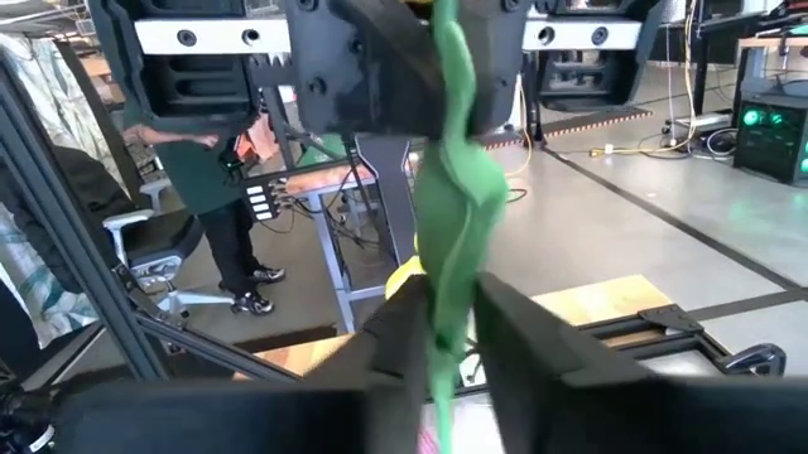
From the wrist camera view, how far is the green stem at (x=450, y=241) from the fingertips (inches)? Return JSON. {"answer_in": 0.7}
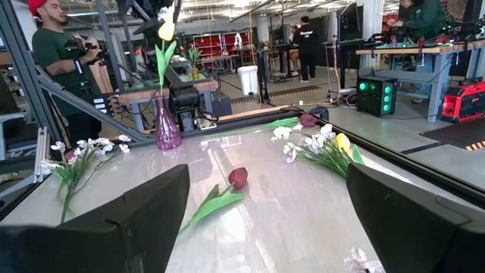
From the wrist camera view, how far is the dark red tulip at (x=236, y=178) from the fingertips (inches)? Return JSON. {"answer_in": 13.4}
